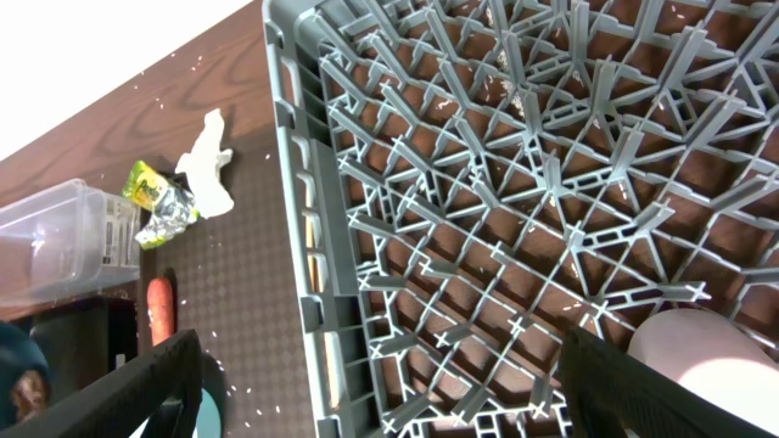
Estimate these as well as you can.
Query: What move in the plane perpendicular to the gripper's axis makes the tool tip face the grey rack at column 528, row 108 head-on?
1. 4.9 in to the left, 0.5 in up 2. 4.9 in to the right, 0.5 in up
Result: 2.
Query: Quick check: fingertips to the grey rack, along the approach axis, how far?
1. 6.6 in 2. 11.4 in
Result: 2.
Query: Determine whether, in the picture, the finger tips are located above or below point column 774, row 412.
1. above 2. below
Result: 1.
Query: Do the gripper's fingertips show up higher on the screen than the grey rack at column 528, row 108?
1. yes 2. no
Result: 2.
